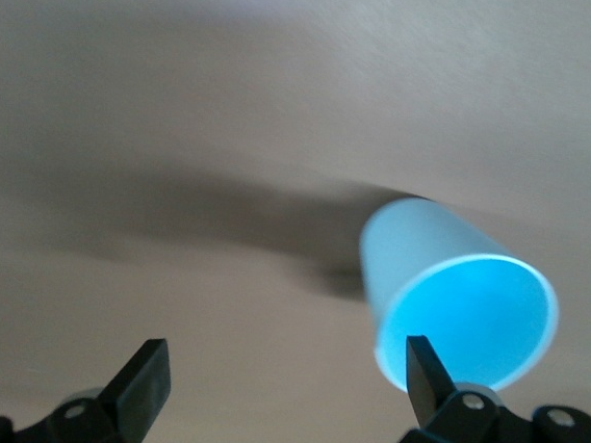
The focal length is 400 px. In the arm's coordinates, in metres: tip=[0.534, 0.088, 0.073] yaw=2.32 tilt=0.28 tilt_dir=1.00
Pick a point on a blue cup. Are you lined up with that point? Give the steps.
Blue cup: pixel (441, 282)
Going straight down, the gripper lands at: (286, 255)
Offset right in the image ≈ 0.084 m
Offset up in the image ≈ -0.010 m
Image right, in the arm's axes = (cos(yaw), sin(yaw)) = (cos(2.32), sin(2.32)) = (-0.681, 0.732)
Image up, in the arm's axes = (-sin(yaw), cos(yaw)) = (-0.732, -0.681)
Move = offset right * image right + offset up * image up = 0.084 * (-0.681, 0.732) + (-0.010) * (-0.732, -0.681) = (-0.050, 0.068) m
New position = tip + move = (0.534, 0.088) + (-0.050, 0.068) = (0.484, 0.156) m
Length of the move = sqrt((-0.050)^2 + 0.068^2) = 0.084 m
Lined up (within 0.02 m)? 0.084 >= 0.02, so no
